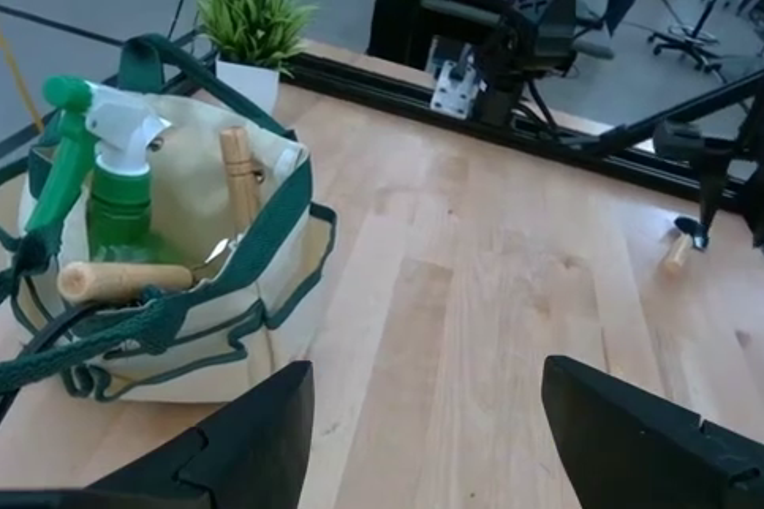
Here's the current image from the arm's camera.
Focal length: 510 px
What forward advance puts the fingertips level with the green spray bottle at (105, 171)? 0.177 metres more.
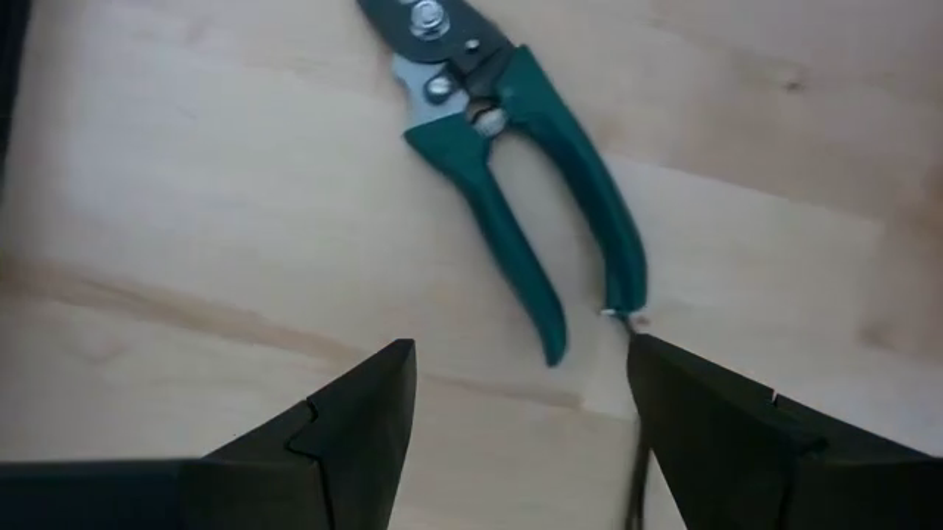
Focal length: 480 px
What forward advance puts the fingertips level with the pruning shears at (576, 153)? 0.064 metres more.
